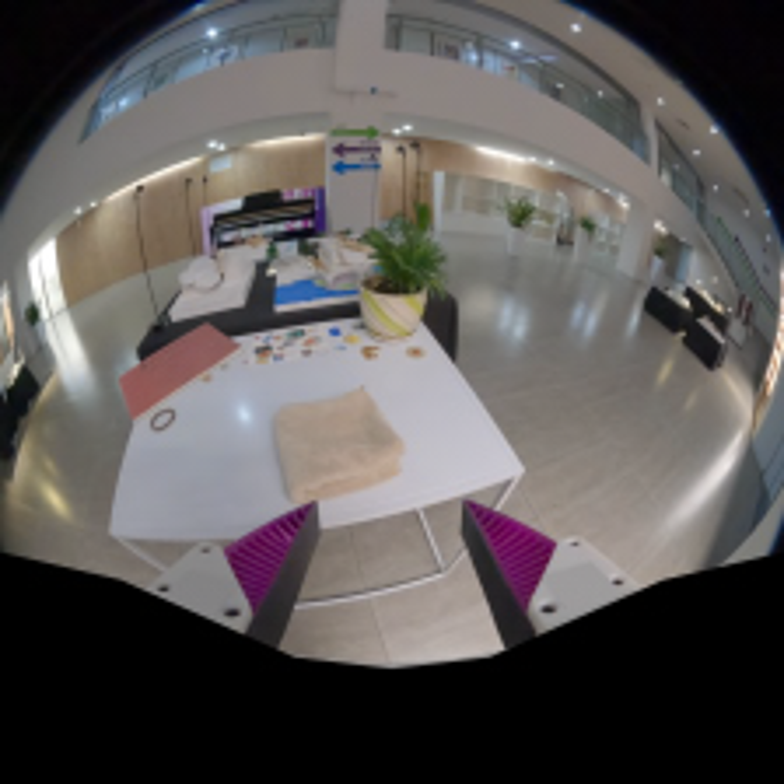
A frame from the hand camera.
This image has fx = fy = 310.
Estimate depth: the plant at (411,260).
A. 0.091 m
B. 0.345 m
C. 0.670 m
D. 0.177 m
C
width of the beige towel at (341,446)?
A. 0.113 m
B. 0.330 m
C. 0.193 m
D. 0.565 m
C
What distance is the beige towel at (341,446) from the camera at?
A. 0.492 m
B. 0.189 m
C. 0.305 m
A
